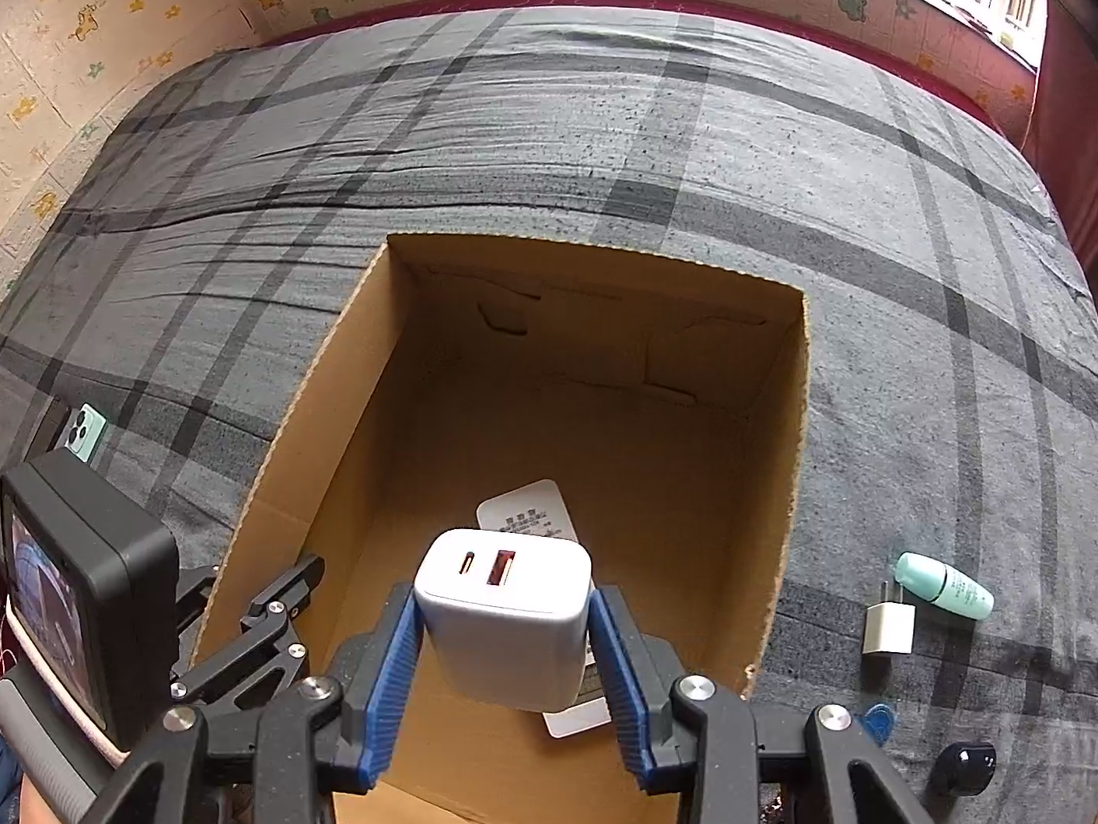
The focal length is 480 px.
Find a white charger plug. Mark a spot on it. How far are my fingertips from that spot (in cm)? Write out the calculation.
Where the fingertips would meet: at (511, 606), depth: about 12.9 cm
White charger plug: at (505, 601), depth: about 10.4 cm
Ahead = object depth - fingertip depth = 10.4 - 12.9 = -2.5 cm
Right of the fingertips: about -0.2 cm
Down from the fingertips: about -0.8 cm
Distance = sqrt(ahead^2 + right^2 + down^2) = sqrt((-2.5)^2 + (-0.2)^2 + (-0.8)^2) = 2.6 cm
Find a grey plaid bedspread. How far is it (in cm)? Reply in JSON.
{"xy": [181, 292], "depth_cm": 43.0}
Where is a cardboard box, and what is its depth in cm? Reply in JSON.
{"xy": [479, 366], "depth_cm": 32.0}
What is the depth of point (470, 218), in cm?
38.0
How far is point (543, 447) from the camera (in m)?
0.294
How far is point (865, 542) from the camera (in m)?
0.237
